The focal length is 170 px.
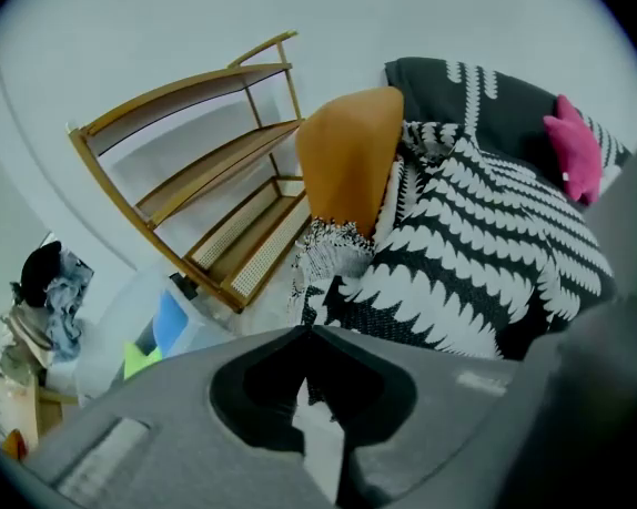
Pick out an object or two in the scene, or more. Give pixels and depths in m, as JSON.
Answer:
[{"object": "wooden shelf rack", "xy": [201, 183], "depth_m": 0.320}]

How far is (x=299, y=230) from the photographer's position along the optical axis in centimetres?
77.3

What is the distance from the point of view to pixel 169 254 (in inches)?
12.72

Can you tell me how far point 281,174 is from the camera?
92.1cm

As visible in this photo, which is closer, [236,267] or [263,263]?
[236,267]

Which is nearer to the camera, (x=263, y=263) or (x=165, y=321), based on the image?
(x=165, y=321)

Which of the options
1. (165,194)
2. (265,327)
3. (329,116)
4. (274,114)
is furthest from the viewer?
(274,114)

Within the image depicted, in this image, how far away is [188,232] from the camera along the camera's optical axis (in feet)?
2.014

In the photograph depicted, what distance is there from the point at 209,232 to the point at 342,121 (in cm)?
76.8

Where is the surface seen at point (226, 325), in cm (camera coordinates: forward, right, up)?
(58.3, -35.7, -28.3)

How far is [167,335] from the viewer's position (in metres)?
0.379

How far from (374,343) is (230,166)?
48.2 centimetres

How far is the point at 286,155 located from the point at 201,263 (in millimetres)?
706

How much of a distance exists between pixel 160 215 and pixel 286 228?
0.471 m

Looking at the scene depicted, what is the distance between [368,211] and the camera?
21.9cm

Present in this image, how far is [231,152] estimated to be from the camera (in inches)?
20.79

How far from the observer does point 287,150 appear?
79.0cm

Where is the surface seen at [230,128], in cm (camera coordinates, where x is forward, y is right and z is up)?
(59.9, -40.3, 58.3)
